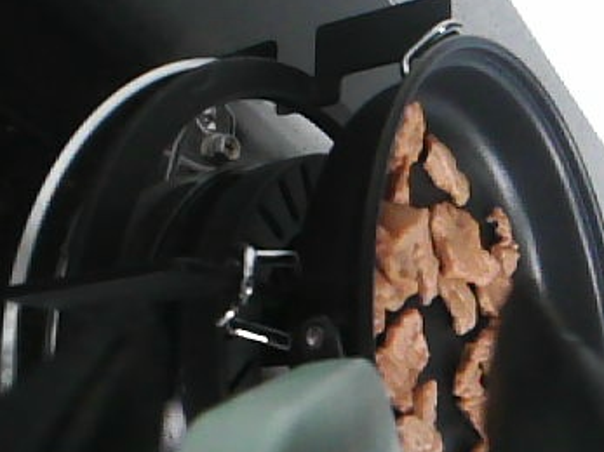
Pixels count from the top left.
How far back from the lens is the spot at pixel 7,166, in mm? 207 mm or so.
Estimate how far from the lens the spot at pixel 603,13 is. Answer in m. Roughly 0.486 m.
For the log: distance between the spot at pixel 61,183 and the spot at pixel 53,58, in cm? About 3.8 cm, straight-line.
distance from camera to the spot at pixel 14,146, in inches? I'd estimate 8.2 in.
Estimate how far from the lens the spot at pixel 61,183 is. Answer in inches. Estimated at 8.0 in.
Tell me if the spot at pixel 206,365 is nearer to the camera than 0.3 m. yes
